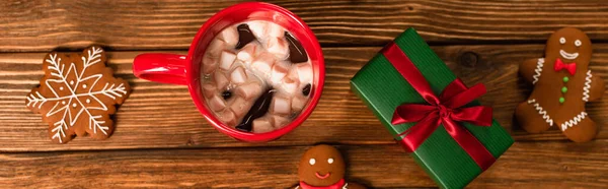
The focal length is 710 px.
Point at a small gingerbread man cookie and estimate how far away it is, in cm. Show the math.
Pixel: (561, 87)
Endpoints: (556, 125), (570, 27)
Size in the image = √((570 - 556)² + (125 - 27)²) = 99 px
Real size ≈ 8.7 cm
Distance from the camera = focal length · real size / size in the image = 710 · 8.7 / 99 = 62.4 cm
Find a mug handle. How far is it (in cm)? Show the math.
Pixel: (161, 68)
Endpoints: (133, 64), (184, 71)
Size in the image = √((184 - 133)² + (71 - 64)²) = 51 px
Real size ≈ 3.9 cm
Distance from the camera = focal length · real size / size in the image = 710 · 3.9 / 51 = 54.3 cm
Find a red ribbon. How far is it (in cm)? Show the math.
Pixel: (440, 110)
Endpoints: (382, 53), (495, 159)
Size in the image = √((495 - 382)² + (159 - 53)²) = 155 px
Real size ≈ 12.5 cm
Distance from the camera = focal length · real size / size in the image = 710 · 12.5 / 155 = 57.3 cm
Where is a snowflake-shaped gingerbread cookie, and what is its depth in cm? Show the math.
Pixel: (77, 95)
Endpoints: (49, 134), (104, 53)
Size in the image = √((104 - 49)² + (134 - 53)²) = 98 px
Real size ≈ 8.7 cm
Distance from the camera = focal length · real size / size in the image = 710 · 8.7 / 98 = 63.0 cm
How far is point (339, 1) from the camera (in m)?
0.64
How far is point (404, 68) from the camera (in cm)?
57.8
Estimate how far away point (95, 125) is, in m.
0.62
